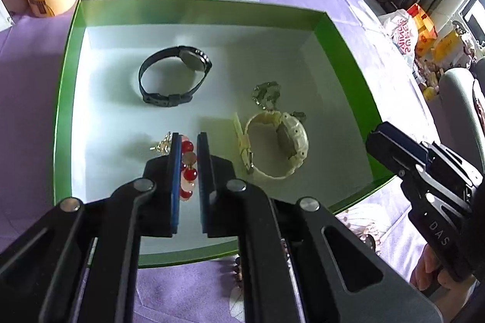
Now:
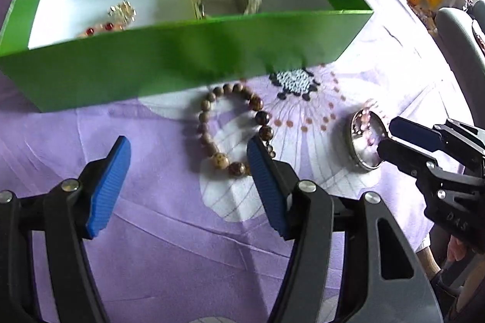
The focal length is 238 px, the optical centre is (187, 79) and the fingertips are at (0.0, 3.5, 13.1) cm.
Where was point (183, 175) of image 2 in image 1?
[217, 299]
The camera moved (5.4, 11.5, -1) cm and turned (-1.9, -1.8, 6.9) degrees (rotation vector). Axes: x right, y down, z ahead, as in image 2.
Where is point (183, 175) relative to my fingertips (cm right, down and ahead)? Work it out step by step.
Match in image 1: (217, 299)
Lens distortion: too large to triangulate
Estimated depth ≈ 14.9 cm
Right of the camera ≈ -0.3 cm
Down from the camera ≈ 6.4 cm
From the fingertips = (right, down, depth) − fingertips = (-0.3, 6.4, 14.9) − (0.0, 3.5, 13.1) = (-0.3, 2.9, 1.8) cm
Between the fingers? no
